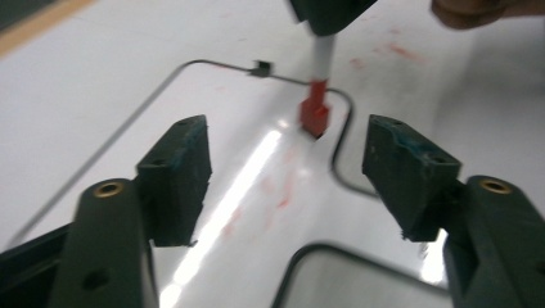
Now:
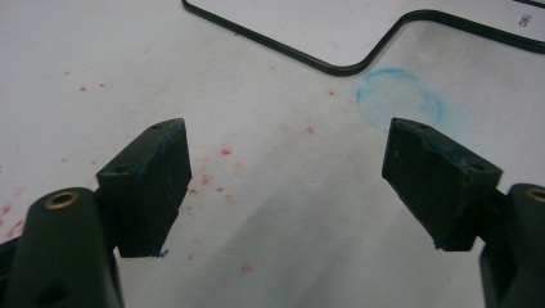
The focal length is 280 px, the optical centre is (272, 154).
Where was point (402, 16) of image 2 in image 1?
[293, 253]
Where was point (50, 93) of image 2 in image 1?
out of view
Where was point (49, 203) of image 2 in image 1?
on the gripper
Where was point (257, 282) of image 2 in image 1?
out of view
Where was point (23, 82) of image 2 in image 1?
out of view
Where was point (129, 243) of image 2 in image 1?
on the gripper
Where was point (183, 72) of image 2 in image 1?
out of view
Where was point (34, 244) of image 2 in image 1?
on the gripper
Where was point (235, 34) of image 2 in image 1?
out of view
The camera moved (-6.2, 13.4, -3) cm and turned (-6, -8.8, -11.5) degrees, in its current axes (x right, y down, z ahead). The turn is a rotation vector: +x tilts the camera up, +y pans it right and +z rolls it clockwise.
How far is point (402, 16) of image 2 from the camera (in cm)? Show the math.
In image 1: (293, 253)
Lens distortion: small
Corrected for the turn = (293, 253) rotated by (6, 8.8, 11.5) degrees = (318, 229)
Disparity in y = 229 - 16 = 213 px
Pixels from centre = 229 - 154 = 75 px
Depth = (focal length × move down - pixels from centre × move ahead) / disparity = (280 × 13.4 - 75 × (-3)) / 213 = (3752 - (-225)) / 213 = 3977 / 213 = 18.7 cm
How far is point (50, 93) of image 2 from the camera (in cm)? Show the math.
In image 1: out of view, so can't triangulate
Depth ≈ 17.8 cm
